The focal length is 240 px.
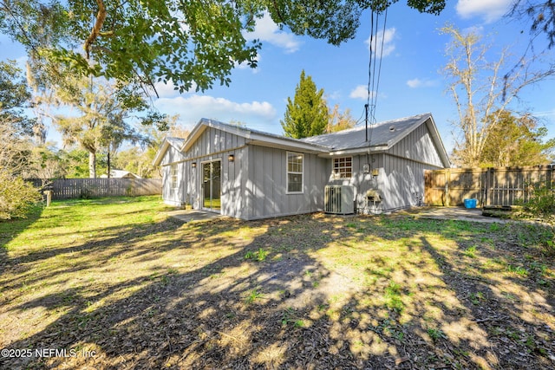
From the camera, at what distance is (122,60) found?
3.80 metres

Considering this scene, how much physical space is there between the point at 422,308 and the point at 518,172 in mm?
10727

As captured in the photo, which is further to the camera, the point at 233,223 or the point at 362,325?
the point at 233,223

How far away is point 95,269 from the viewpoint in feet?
11.7

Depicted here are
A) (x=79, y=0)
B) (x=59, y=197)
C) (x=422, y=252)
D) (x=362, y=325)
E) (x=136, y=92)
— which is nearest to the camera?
(x=362, y=325)

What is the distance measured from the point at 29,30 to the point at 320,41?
8.11m

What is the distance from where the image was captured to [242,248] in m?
4.62

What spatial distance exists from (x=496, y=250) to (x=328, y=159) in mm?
6351

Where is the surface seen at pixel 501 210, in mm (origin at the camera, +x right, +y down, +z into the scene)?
(7320, 850, 7723)

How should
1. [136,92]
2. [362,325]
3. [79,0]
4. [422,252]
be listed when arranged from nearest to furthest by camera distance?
[362,325]
[422,252]
[79,0]
[136,92]

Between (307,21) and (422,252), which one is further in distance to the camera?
(307,21)

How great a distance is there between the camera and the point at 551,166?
28.0 ft

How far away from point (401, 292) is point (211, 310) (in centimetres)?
216

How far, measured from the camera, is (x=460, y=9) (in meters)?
5.84

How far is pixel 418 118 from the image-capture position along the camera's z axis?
10492mm

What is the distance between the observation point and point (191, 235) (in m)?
5.79

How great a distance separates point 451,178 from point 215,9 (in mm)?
11791

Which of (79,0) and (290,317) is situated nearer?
(290,317)

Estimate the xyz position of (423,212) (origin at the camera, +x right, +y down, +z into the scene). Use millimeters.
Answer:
(5454, 1036, 8828)

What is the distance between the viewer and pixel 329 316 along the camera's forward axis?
231 cm

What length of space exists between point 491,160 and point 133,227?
25348mm

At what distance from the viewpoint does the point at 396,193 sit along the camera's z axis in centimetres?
942

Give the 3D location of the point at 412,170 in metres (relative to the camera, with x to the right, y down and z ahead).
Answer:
(6.12, -0.67, 10.73)
